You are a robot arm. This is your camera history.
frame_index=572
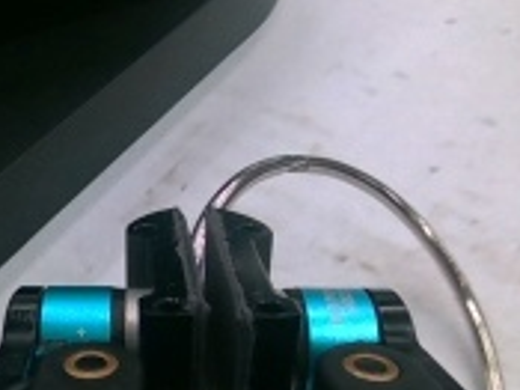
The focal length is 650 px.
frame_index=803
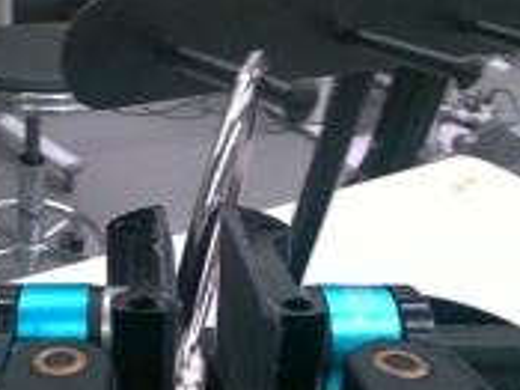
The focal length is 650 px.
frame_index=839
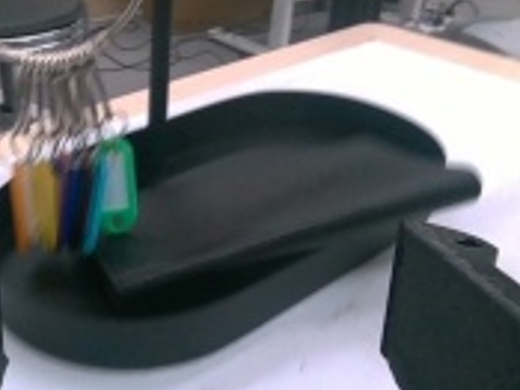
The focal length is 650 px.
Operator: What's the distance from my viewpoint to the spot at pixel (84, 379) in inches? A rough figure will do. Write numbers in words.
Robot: ten inches
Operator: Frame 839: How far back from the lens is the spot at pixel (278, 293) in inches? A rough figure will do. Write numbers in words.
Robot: twelve inches
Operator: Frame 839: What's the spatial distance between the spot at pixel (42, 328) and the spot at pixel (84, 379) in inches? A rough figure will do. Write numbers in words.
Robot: one inch
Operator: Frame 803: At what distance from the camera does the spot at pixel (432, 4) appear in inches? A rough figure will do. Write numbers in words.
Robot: nine inches
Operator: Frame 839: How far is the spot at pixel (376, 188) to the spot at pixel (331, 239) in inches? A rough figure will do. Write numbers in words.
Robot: two inches
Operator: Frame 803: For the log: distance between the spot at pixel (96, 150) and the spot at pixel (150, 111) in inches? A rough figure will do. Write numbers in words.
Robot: sixteen inches
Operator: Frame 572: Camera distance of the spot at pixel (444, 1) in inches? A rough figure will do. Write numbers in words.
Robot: eleven inches
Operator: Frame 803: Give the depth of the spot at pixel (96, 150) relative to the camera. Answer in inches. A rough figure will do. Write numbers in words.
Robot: seventy-seven inches
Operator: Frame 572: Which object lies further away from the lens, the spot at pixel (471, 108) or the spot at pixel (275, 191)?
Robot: the spot at pixel (471, 108)
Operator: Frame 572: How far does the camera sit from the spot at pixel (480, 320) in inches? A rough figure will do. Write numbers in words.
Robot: seven inches
